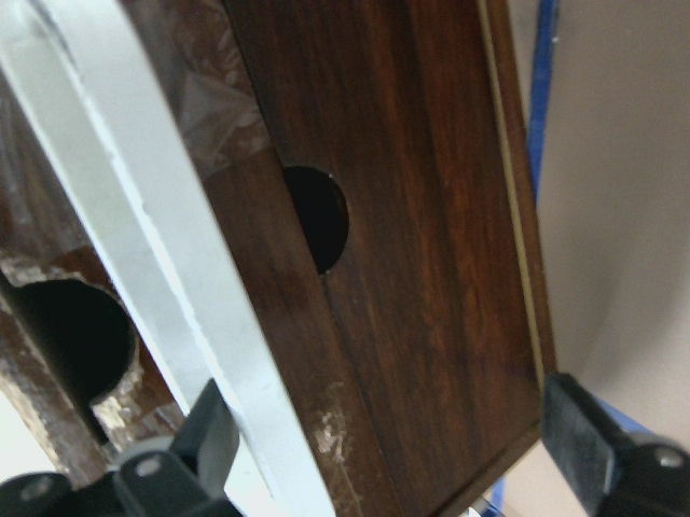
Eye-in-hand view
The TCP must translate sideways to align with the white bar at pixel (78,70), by 6.5 cm to the left.
